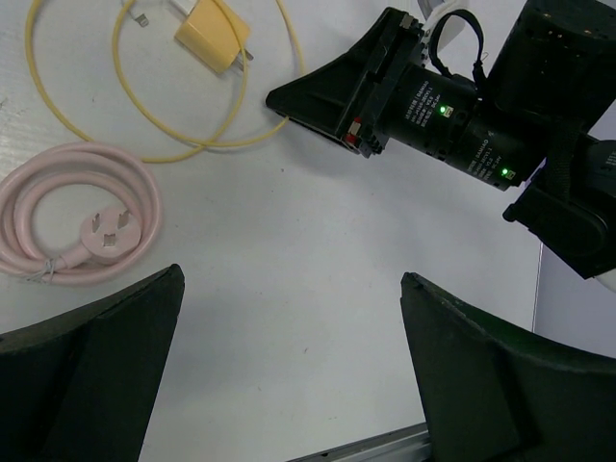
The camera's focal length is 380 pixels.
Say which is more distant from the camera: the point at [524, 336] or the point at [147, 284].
The point at [147, 284]
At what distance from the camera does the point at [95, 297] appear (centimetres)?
About 26.3 centimetres
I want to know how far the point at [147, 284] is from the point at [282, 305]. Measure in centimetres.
About 24.4 centimetres
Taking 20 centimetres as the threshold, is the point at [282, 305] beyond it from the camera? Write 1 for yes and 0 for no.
1
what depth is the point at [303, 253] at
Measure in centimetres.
About 37.2 centimetres
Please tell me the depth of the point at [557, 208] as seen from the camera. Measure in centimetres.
About 22.9 centimetres
